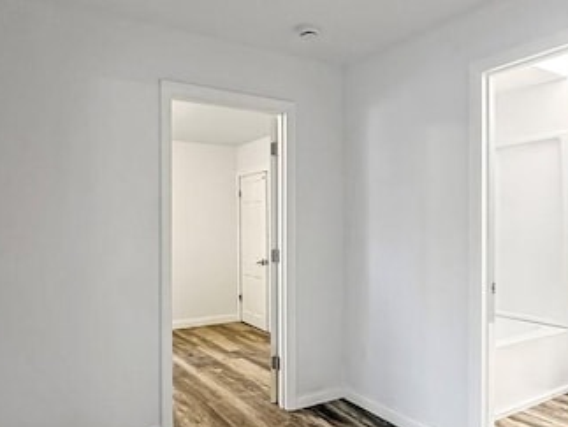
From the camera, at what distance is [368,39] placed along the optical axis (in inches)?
116

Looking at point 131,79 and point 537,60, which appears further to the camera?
point 131,79

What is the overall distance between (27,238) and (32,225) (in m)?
0.07

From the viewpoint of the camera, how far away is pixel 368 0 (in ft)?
8.08

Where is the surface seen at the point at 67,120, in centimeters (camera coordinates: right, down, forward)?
(-109, -46, 255)

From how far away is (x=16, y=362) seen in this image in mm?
2355

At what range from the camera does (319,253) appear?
3.34 meters

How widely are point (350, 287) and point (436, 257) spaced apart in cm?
85

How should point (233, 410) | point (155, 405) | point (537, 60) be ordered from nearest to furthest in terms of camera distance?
point (537, 60) → point (155, 405) → point (233, 410)

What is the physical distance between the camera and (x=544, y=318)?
11.0 ft

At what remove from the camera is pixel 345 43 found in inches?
119

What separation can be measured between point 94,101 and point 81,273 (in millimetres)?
906

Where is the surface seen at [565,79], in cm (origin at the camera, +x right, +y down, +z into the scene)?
(207, -96, 344)

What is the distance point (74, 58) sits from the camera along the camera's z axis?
8.50 ft

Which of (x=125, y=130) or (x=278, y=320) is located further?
(x=278, y=320)

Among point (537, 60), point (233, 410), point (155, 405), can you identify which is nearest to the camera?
point (537, 60)

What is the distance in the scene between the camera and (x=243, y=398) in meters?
3.40

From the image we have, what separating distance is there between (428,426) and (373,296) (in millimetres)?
884

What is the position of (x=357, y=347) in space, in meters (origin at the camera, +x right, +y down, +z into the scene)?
(0.53, 0.96, 3.27)

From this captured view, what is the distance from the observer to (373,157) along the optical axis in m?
3.17

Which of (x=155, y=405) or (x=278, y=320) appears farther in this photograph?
(x=278, y=320)

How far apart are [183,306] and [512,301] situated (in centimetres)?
390

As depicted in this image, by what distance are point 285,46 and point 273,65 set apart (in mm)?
154
